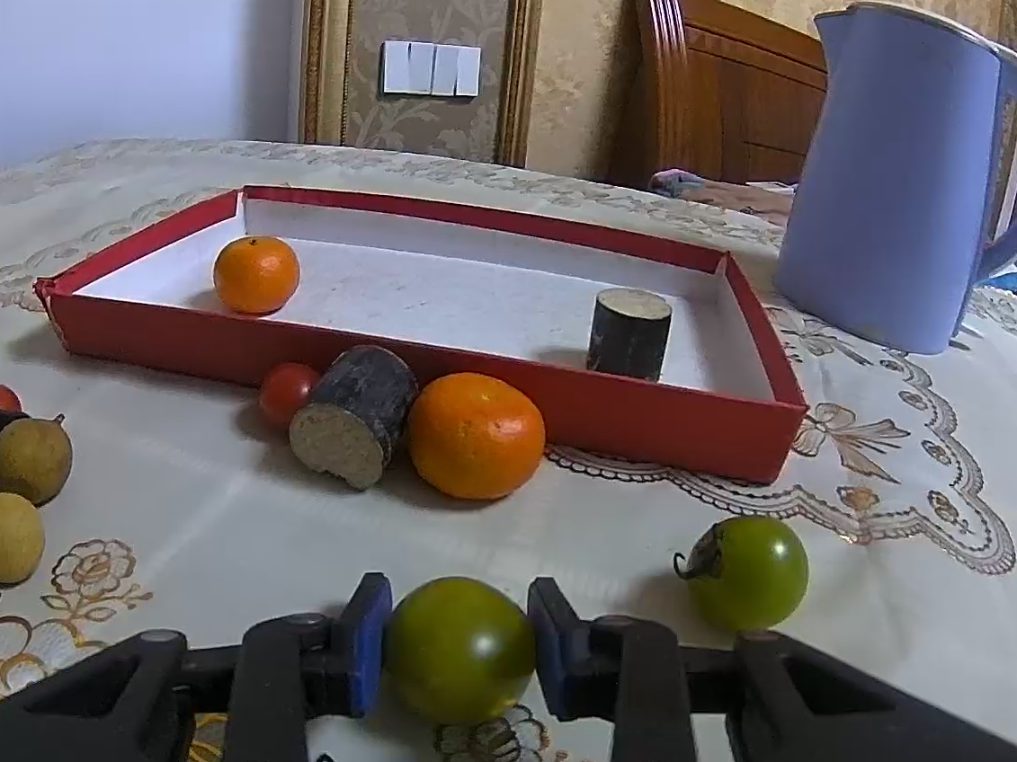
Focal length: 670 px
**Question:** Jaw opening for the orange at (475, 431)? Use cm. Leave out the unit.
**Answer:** 4.3

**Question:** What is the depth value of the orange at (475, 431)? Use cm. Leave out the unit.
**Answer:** 20.3

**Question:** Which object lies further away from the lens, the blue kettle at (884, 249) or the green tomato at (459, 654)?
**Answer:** blue kettle

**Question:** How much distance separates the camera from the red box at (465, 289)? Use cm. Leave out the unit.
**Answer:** 36.1

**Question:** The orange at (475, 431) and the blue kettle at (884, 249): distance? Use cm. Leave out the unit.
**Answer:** 33.9

